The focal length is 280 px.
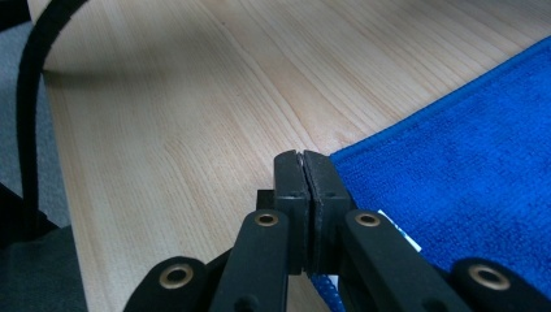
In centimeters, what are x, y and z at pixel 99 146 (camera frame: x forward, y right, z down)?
(14.8, -9.3, -0.5)

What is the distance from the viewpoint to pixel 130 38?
0.190 m

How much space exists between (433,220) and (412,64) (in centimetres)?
9.1

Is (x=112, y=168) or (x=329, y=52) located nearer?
(x=112, y=168)

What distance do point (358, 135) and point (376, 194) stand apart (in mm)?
32

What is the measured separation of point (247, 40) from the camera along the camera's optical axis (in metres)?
0.180

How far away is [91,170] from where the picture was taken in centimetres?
14.1

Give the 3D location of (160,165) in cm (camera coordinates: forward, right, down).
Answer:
(14.0, -5.7, 0.5)

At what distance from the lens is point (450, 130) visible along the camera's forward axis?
0.443ft

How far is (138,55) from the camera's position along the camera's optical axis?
0.181 metres

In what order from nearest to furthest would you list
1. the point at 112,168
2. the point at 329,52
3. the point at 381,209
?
the point at 381,209
the point at 112,168
the point at 329,52

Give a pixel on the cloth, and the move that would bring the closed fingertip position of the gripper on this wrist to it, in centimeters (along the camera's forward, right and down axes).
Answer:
(468,142), offset (1.9, 8.2, -1.3)

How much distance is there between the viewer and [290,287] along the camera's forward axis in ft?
0.338

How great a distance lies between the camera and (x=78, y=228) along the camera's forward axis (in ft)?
0.417

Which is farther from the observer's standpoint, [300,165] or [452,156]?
[452,156]

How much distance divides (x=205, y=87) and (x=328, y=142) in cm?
7.7

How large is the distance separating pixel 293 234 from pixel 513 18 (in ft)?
0.654

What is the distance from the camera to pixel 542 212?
4.44 inches

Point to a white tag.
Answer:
(398,229)
